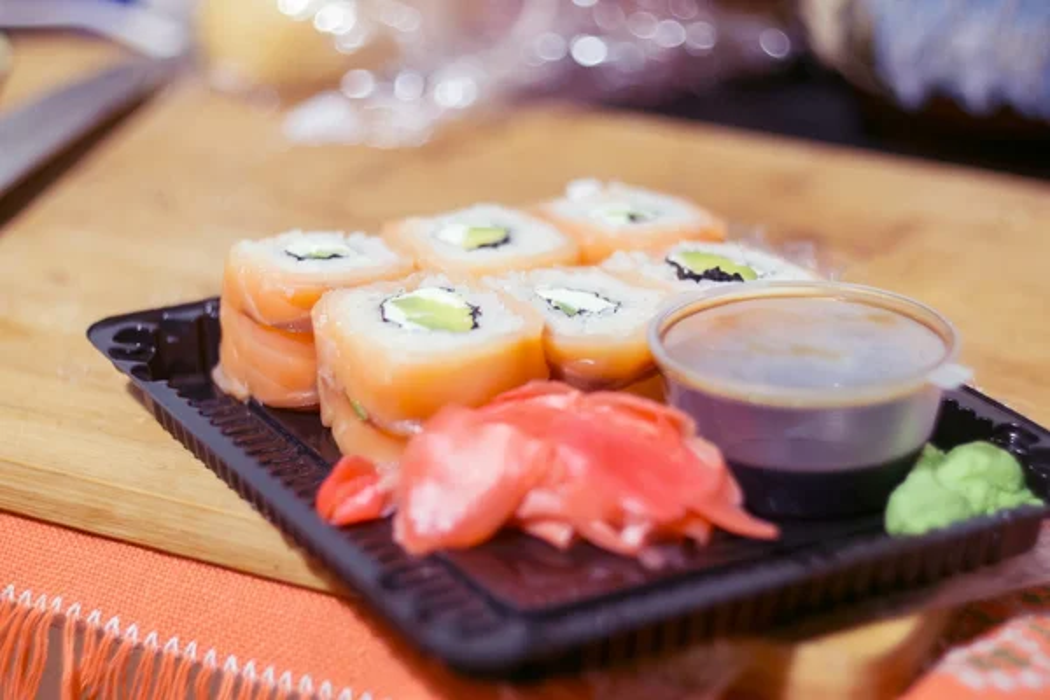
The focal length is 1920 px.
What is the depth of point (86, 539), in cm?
42.8
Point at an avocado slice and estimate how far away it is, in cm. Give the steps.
Location: (431, 310)
Endpoints: (384, 307), (476, 315)
Size in the image = √((476 - 384)² + (315 - 307)²) = 92 px
Physical size ≈ 2.1 cm
Depth = focal length · physical size / size in the image = 1920 · 2.1 / 92 = 43.8 cm
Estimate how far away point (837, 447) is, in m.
0.376
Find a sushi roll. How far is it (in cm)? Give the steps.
Location: (422, 349)
Endpoints: (319, 352), (541, 343)
Size in the image = √((541 - 319)² + (352 - 343)²) = 222 px
Physical size ≈ 4.7 cm
Depth = focal length · physical size / size in the image = 1920 · 4.7 / 222 = 40.6 cm
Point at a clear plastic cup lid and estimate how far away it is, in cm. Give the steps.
Location: (804, 342)
Endpoints: (650, 338), (954, 349)
Size in the image = √((954 - 650)² + (349 - 338)²) = 304 px
Physical size ≈ 6.3 cm
Depth = focal length · physical size / size in the image = 1920 · 6.3 / 304 = 39.8 cm
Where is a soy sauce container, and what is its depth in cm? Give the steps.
Location: (807, 387)
Endpoints: (653, 352), (937, 415)
Size in the image = √((937 - 653)² + (415 - 352)²) = 291 px
Physical size ≈ 5.8 cm
Depth = focal length · physical size / size in the image = 1920 · 5.8 / 291 = 38.3 cm
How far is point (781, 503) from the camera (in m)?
0.383
